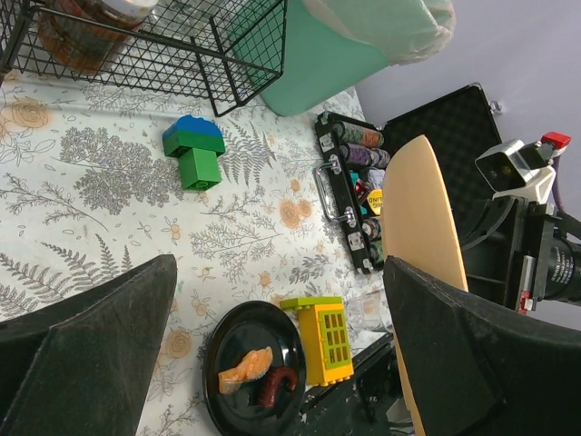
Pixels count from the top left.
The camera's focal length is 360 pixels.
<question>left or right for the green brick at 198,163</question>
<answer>left</answer>
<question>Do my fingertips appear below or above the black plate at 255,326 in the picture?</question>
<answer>above</answer>
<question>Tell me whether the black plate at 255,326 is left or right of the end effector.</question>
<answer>left</answer>
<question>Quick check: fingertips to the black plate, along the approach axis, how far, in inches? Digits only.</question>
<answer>3.6</answer>
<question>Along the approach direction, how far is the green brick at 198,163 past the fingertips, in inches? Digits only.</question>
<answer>8.5</answer>
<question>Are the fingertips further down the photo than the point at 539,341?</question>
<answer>no</answer>
